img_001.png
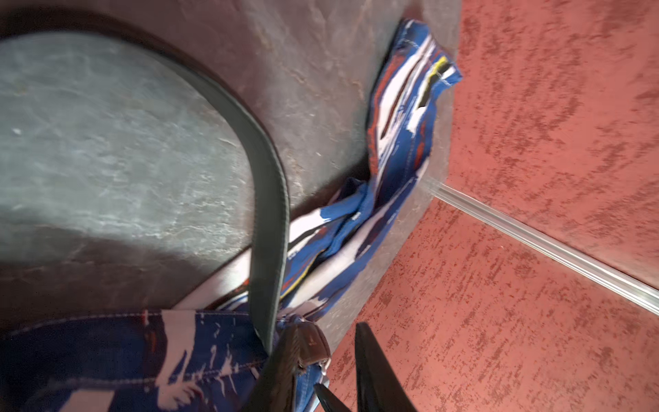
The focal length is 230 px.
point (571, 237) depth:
49.3 centimeters
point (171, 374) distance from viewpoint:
12.2 centimeters
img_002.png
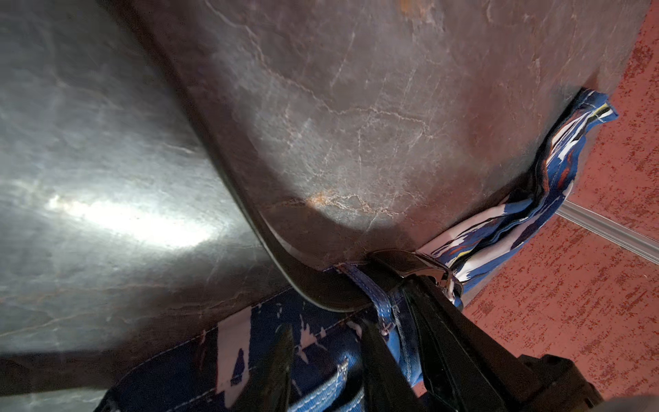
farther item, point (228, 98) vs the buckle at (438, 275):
the buckle at (438, 275)
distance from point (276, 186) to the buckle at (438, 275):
16.8 centimeters
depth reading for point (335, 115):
11.5 centimeters
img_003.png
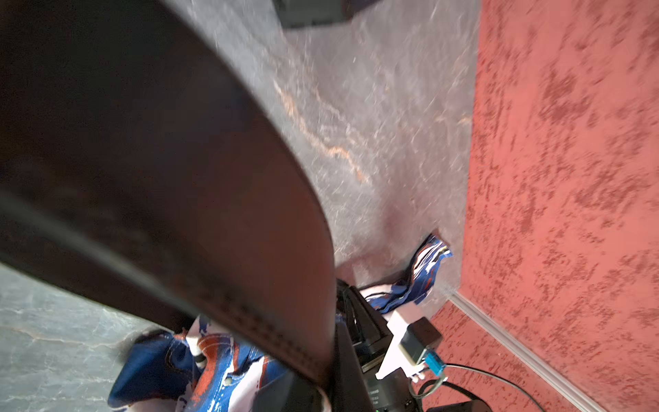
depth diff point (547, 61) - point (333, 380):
23.9 centimeters
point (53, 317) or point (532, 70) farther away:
point (532, 70)
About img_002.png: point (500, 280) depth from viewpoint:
68.1 centimeters
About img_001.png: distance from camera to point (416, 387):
59.1 centimeters
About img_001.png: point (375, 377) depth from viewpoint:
6.6 centimeters
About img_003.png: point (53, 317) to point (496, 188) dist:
66.6 centimeters
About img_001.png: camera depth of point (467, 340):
57.9 centimeters
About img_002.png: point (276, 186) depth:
11.9 centimeters
